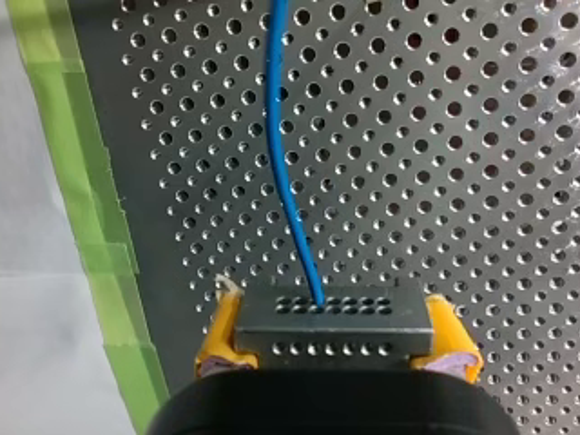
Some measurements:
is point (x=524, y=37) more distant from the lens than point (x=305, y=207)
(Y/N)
N
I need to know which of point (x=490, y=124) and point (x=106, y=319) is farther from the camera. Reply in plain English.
Point (x=106, y=319) is farther.
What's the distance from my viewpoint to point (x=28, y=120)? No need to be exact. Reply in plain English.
About 37 centimetres.
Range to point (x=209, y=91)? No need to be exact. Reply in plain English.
About 33 centimetres from the camera.
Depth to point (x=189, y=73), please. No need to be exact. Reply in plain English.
About 33 centimetres from the camera.
